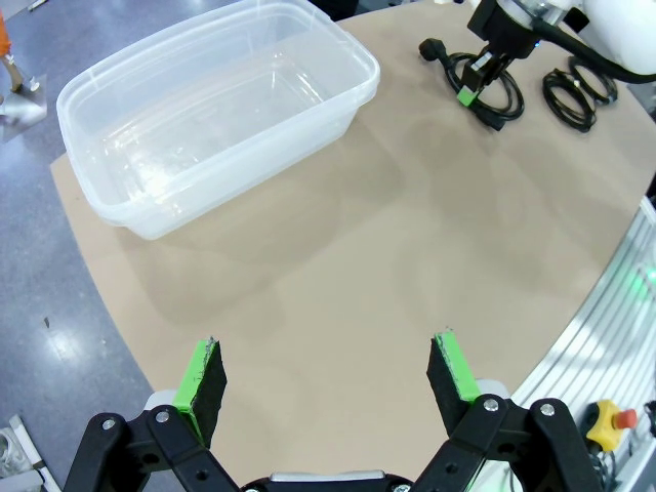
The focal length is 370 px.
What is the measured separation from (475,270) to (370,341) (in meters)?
0.162

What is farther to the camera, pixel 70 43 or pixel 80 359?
pixel 70 43

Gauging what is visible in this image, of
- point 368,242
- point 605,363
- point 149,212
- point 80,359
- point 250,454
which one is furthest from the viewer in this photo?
point 80,359

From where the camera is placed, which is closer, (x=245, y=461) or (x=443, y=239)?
(x=245, y=461)

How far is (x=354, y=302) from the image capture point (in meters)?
0.401

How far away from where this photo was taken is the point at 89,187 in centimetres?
27.7

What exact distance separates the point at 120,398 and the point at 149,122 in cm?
107.8

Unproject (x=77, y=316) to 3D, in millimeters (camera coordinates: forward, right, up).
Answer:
(1155, -935, -241)

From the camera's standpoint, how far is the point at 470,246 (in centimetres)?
44.5

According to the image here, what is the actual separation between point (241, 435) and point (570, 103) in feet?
2.605

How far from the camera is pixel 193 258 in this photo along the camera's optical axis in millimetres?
391

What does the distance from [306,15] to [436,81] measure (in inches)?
9.45

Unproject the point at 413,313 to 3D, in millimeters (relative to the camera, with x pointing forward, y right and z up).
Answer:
(407, 97, -69)

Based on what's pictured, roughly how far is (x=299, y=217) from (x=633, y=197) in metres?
0.646

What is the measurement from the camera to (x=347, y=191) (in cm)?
44.4

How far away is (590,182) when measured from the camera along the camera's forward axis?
525 millimetres

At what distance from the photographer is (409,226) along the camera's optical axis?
44.1cm

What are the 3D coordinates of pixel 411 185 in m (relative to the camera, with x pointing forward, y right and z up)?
(0.460, 0.107, 0.085)

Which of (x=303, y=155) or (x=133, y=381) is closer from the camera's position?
(x=303, y=155)

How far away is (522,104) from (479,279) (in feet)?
1.105

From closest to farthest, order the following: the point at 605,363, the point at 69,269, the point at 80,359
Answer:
1. the point at 605,363
2. the point at 80,359
3. the point at 69,269

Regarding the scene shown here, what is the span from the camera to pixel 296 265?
1.330 feet

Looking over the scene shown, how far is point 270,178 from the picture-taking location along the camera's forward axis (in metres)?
0.434
